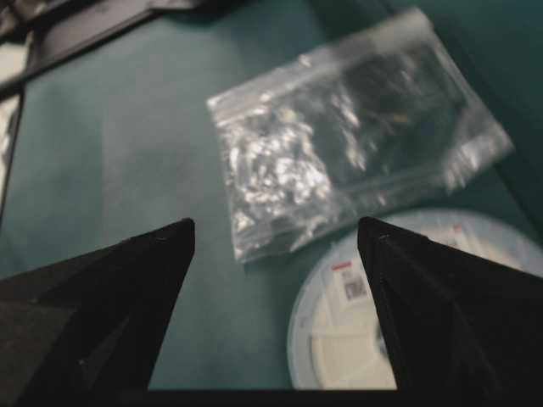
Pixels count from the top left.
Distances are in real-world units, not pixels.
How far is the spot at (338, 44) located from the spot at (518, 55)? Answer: Best guess: 156 millimeters.
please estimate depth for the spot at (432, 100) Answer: The spot at (432, 100) sits about 444 millimeters away.
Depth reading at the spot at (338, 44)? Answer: It's about 514 millimeters away.
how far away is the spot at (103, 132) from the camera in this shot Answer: It's about 597 millimeters away.
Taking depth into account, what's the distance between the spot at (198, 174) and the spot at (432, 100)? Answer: Roughly 213 millimeters in a straight line.
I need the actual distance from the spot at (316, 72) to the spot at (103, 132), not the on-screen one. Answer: Best guess: 242 millimeters.
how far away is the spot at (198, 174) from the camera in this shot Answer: That's 506 millimeters.
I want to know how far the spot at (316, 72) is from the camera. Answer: The depth is 519 millimeters.
